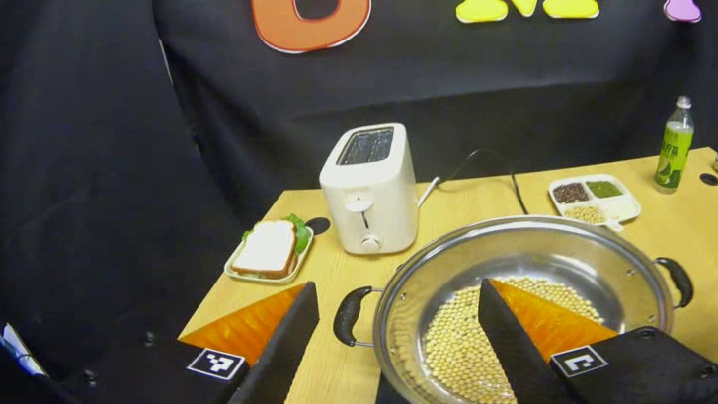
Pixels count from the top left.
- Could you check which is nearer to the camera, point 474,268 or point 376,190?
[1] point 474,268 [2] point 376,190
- [1]
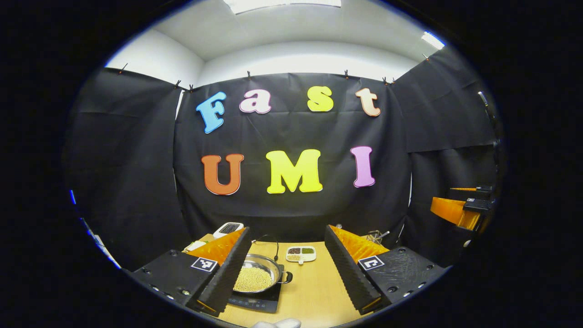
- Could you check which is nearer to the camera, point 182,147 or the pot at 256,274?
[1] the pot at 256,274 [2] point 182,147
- [1]
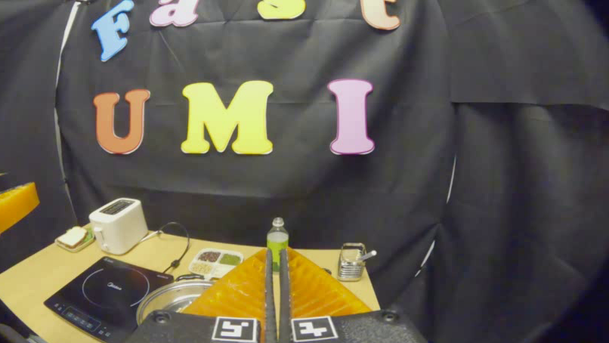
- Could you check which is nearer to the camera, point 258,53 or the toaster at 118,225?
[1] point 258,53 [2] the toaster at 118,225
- [2]
